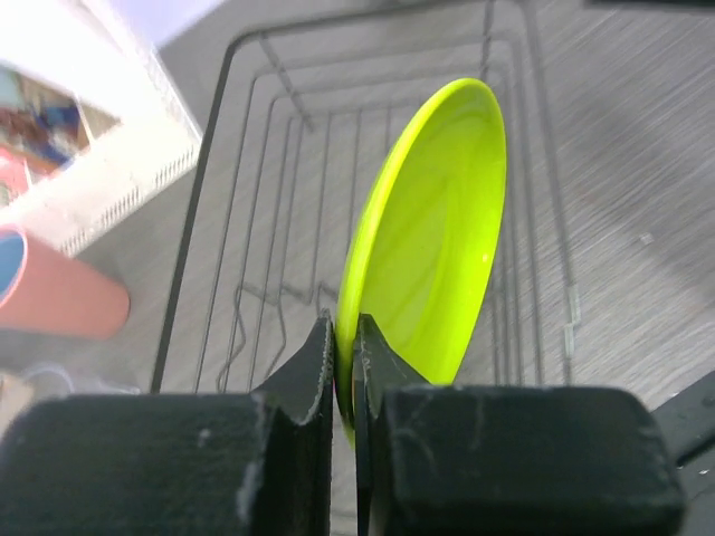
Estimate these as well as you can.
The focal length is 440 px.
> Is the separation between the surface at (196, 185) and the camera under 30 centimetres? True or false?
false
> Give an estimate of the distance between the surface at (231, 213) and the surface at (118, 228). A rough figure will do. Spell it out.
fifteen centimetres
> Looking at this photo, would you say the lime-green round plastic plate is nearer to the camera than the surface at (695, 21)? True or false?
true
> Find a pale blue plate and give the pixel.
not found
